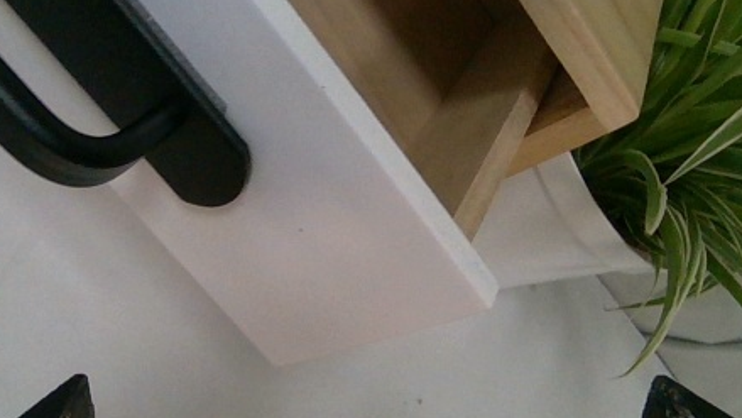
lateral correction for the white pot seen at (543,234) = Right.
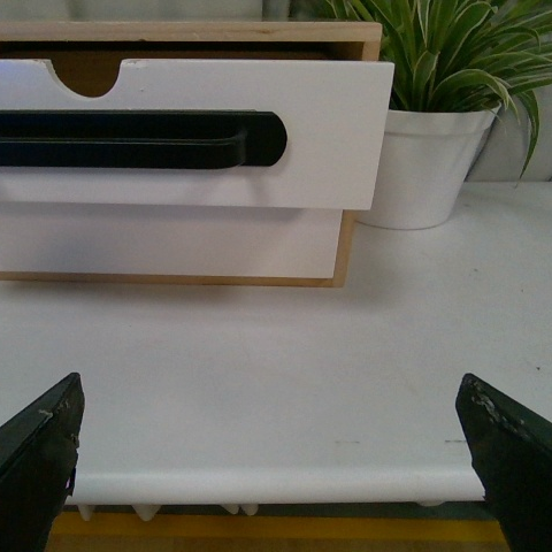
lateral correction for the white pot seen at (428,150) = Right.
